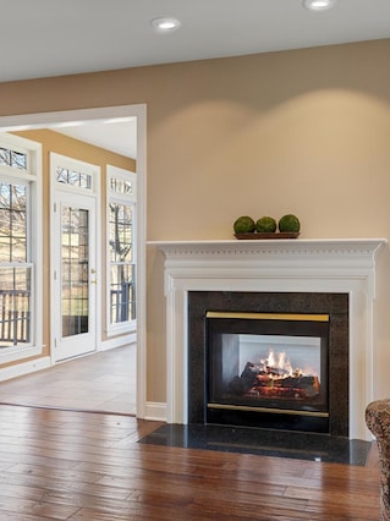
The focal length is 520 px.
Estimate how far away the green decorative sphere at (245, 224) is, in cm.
348.2
